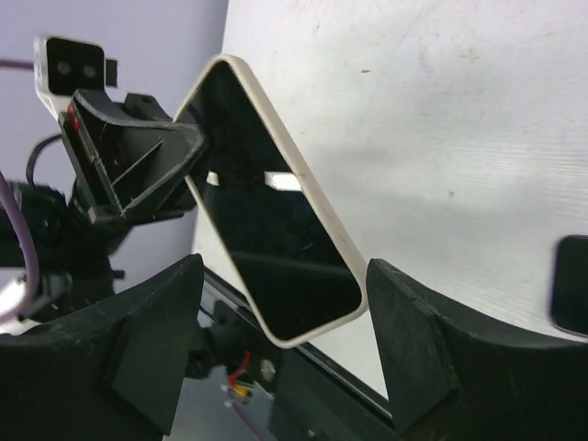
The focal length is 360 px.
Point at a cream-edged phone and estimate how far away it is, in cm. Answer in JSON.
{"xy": [299, 264], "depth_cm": 17.8}
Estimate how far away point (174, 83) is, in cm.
72.0
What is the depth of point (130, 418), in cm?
8.1
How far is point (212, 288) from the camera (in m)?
0.681
